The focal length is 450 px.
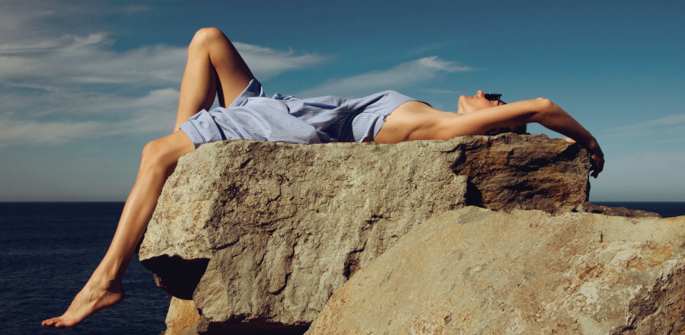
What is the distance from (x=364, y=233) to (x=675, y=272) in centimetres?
147

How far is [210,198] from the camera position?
248cm

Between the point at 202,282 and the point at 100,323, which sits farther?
the point at 100,323

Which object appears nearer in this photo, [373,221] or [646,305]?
[646,305]

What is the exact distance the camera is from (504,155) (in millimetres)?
2768

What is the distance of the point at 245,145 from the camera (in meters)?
2.54

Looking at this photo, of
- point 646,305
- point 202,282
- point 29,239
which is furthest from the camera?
point 29,239

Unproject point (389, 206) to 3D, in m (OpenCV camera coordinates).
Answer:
(0.27, 0.22, 2.58)

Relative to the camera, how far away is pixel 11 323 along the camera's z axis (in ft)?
70.3

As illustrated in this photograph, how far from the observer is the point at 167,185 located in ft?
8.68

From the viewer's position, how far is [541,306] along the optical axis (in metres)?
1.58

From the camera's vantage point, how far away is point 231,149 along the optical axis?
252 cm

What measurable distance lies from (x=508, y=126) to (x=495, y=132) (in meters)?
0.11

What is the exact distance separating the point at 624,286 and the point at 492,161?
134cm

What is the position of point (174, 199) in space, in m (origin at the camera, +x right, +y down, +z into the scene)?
(-0.96, 0.18, 2.58)

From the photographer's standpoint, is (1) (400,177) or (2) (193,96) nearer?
(1) (400,177)

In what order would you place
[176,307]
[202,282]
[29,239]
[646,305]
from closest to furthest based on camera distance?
[646,305]
[202,282]
[176,307]
[29,239]

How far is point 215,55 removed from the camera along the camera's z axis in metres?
3.16

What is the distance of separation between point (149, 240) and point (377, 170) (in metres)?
1.37

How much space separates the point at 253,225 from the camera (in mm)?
2525

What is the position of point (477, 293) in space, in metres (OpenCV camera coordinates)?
(0.53, 0.49, 1.77)

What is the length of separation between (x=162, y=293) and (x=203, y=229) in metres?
31.4

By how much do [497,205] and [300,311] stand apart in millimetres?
1342
